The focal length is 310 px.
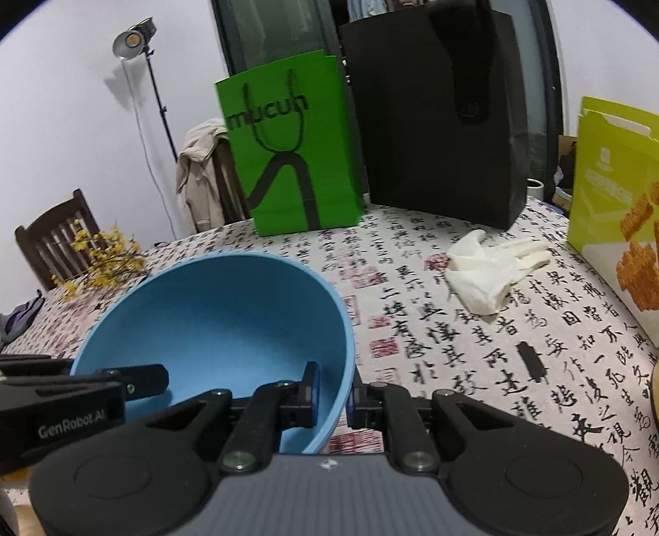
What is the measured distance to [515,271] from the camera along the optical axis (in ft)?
0.85

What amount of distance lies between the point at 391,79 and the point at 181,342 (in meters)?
0.44

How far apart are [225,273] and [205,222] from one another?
44.95 inches

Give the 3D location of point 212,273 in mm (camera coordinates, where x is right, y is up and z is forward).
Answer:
(-72, 15, 177)

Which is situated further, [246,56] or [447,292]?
[246,56]

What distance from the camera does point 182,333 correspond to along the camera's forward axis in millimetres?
181

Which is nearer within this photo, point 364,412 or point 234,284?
point 364,412

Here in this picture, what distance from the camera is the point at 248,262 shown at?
172 millimetres

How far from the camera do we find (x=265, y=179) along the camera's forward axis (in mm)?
455

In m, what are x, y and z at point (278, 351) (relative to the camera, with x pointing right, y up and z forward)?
(-0.031, -0.032, 0.182)

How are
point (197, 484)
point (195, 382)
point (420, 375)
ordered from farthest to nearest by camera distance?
point (420, 375) → point (195, 382) → point (197, 484)

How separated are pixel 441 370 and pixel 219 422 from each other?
19.3cm

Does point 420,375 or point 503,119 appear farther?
point 503,119

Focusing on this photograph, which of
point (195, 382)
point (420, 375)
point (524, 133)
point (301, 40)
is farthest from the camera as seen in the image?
point (301, 40)

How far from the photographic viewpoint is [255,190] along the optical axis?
470 millimetres

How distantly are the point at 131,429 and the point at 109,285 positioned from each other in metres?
0.55

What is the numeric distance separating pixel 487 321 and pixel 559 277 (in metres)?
0.13

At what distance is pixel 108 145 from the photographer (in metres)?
1.16

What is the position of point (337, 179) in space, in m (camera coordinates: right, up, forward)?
(0.010, 0.176, 0.433)

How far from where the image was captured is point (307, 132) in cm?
39.4

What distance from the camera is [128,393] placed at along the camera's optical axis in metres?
0.13

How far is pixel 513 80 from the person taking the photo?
0.28 m

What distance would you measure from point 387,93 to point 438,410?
457mm
